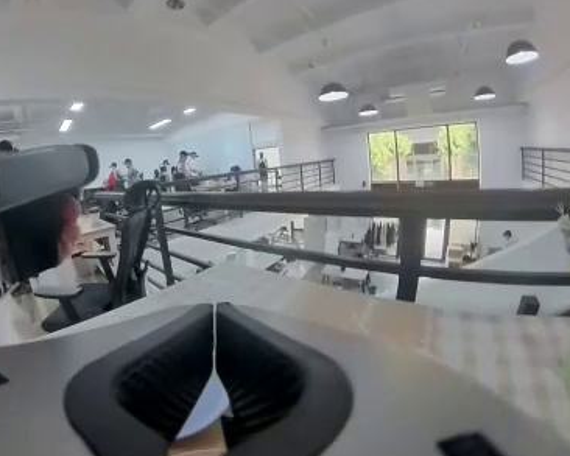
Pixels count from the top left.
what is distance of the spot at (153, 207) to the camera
106.5 cm, roughly.
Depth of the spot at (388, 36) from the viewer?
Maybe 394.6 cm.
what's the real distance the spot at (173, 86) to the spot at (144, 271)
Roughly 301.9 cm in a straight line.
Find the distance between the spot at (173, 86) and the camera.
Looks like 286.8 cm.
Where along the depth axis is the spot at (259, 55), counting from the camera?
About 418.9 cm from the camera.
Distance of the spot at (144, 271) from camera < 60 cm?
no
